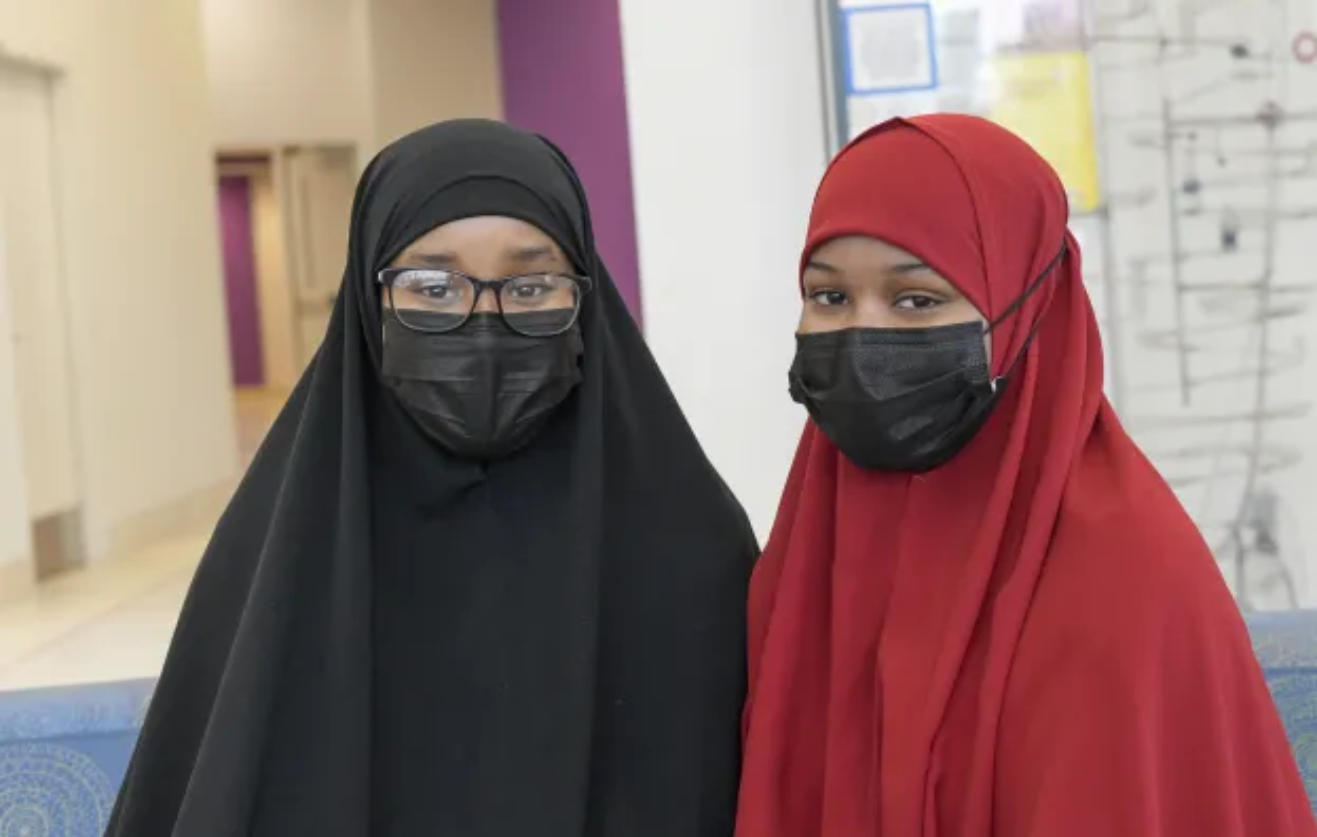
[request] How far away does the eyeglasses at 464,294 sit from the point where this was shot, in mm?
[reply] 1399 millimeters
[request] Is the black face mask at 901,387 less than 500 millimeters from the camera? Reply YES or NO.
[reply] NO
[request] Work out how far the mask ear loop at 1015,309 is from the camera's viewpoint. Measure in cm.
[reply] 129.6 centimeters
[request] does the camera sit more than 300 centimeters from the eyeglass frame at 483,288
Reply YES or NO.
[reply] NO
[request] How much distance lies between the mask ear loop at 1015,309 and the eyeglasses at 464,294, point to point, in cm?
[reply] 37.3 centimeters
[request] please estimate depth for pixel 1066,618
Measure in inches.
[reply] 47.9 inches
